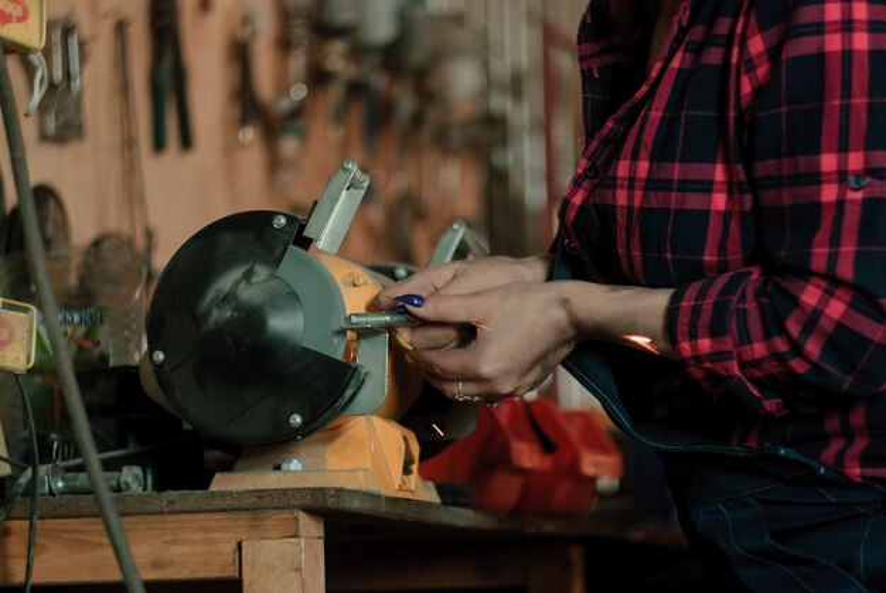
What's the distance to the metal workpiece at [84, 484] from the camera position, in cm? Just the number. 201.6
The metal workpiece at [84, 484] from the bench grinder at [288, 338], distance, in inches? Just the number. 8.8
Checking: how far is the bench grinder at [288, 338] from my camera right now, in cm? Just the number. 196.1
